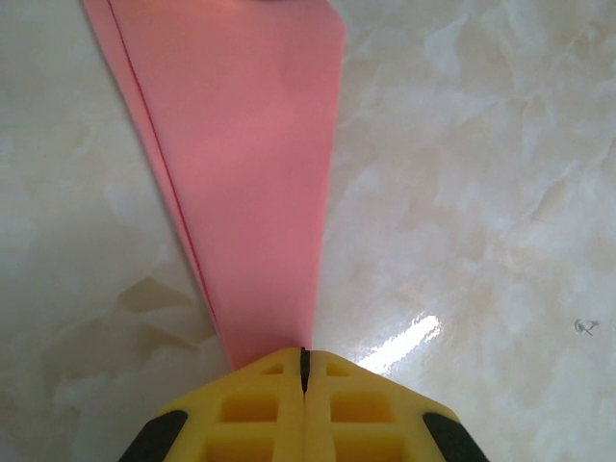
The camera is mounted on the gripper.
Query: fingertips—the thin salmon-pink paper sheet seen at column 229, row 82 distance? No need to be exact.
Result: around 7 cm
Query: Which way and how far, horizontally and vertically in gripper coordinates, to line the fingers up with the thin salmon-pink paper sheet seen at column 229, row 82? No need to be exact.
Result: 2 cm left; 7 cm up
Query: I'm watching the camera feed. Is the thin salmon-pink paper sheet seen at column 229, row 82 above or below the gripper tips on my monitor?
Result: above
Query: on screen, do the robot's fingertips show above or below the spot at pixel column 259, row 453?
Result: above
